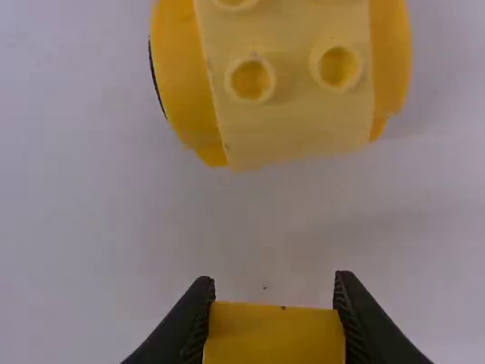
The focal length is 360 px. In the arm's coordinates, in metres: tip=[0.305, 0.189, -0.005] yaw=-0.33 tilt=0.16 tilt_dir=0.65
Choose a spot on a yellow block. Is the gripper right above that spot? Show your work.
Yellow block: pixel (274, 343)
Going straight down, the gripper lands at: (279, 294)
Offset right in the picture ≈ -0.002 m
Offset up in the picture ≈ -0.003 m
Picture right, in the arm's axes = (cos(yaw), sin(yaw)) = (cos(-0.33), sin(-0.33)) = (0.946, -0.324)
Picture up, in the arm's axes = (-sin(yaw), cos(yaw)) = (0.324, 0.946)
Move = offset right × picture right + offset up × picture up = -0.002 × (0.946, -0.324) + (-0.003) × (0.324, 0.946) = (-0.003, -0.002) m
New position = tip + move = (0.305, 0.189) + (-0.003, -0.002) = (0.302, 0.187) m
Distance to move = √((-0.003)² + (-0.002)²) = 0.004 m
Lined up (within 0.02 m)? 0.004 < 0.02, so yes
